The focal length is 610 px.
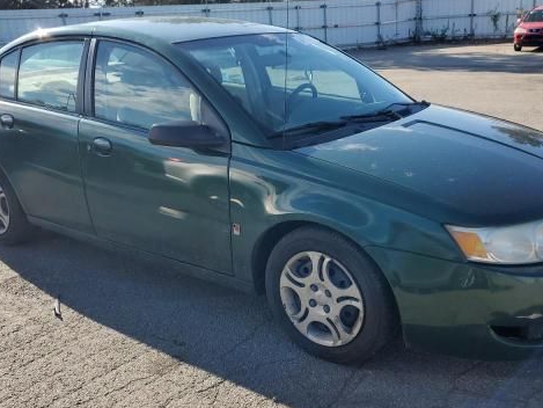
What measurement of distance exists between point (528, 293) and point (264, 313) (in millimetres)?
1569

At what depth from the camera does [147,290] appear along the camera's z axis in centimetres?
394

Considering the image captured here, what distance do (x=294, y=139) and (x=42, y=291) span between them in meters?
2.03

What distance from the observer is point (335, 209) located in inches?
109

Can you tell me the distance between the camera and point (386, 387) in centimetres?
284

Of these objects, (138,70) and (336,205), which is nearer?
(336,205)

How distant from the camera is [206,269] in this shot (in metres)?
3.37

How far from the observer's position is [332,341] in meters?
2.98

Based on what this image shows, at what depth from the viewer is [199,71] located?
3337 millimetres

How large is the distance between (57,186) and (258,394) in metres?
2.02

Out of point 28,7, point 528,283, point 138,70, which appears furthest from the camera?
point 28,7

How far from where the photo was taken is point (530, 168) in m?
2.99

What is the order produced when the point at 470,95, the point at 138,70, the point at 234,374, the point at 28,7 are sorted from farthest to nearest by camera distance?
the point at 28,7
the point at 470,95
the point at 138,70
the point at 234,374

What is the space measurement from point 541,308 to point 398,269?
60 cm

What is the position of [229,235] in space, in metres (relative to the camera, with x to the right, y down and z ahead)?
(-0.22, 0.16, 3.18)

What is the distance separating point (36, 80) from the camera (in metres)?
4.21

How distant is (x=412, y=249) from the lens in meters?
2.60

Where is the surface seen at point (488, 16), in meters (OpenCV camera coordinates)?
(10.18, -8.80, 28.58)

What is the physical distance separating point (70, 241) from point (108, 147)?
1523mm

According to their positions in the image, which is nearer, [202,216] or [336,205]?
[336,205]

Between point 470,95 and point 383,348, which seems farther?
point 470,95

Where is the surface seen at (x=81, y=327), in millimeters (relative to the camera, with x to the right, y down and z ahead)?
(-1086, 705, 3547)

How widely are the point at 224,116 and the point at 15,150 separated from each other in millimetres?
1825
